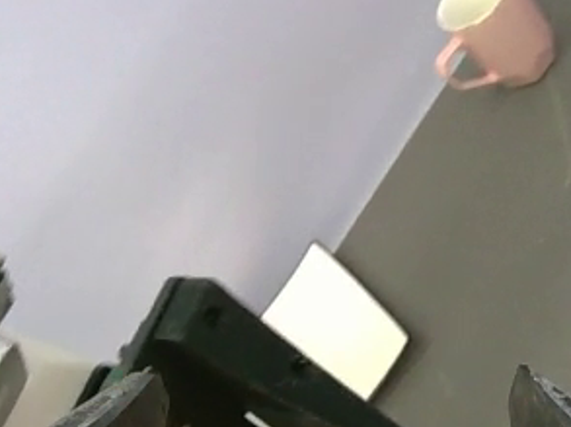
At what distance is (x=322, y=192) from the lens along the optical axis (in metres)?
0.913

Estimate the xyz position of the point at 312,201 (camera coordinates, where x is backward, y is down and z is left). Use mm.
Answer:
(-910, -13, -33)

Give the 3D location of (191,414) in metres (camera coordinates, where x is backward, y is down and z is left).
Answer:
(-0.225, 0.059, 0.027)

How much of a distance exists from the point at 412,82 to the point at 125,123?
35.3 centimetres

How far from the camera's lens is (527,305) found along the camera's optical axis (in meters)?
0.651

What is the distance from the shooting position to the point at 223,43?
0.810 m

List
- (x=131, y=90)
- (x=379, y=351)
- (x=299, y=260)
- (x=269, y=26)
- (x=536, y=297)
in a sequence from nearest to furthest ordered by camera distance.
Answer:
(x=536, y=297) < (x=379, y=351) < (x=131, y=90) < (x=269, y=26) < (x=299, y=260)

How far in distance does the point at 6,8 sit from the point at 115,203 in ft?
0.670

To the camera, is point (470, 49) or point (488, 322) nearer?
point (488, 322)

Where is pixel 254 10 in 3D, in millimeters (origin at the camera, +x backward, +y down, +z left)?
(-817, -208, 30)

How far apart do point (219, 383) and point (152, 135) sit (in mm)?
597

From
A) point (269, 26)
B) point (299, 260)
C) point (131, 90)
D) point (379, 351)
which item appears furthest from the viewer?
point (299, 260)

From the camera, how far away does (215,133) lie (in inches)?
32.72

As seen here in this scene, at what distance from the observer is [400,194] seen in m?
0.846

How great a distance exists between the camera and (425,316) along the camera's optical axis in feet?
2.386

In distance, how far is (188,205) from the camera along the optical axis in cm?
83.7

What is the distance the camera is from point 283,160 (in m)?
0.878

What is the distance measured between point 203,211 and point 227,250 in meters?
0.056

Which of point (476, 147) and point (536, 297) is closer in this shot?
point (536, 297)

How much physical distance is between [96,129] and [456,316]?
392 mm

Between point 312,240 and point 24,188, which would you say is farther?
point 312,240

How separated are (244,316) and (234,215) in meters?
0.643

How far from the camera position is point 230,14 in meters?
0.807
